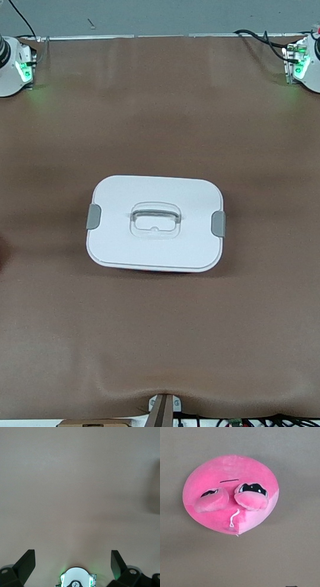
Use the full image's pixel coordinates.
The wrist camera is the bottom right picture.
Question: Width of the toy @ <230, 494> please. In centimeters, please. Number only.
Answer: 17.8

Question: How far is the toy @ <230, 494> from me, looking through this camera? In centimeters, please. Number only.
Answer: 44.1

